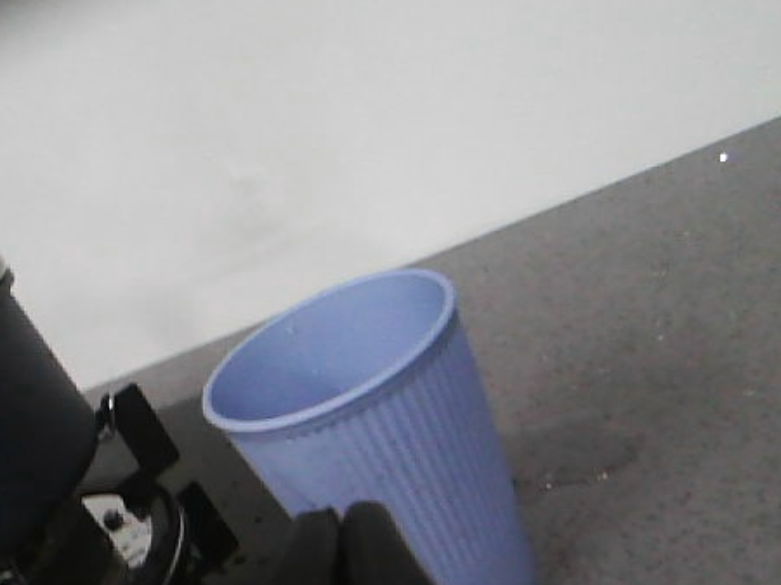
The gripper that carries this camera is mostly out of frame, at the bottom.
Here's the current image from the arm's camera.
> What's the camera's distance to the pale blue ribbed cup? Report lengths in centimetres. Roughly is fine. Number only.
21
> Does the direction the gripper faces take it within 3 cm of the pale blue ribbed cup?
yes
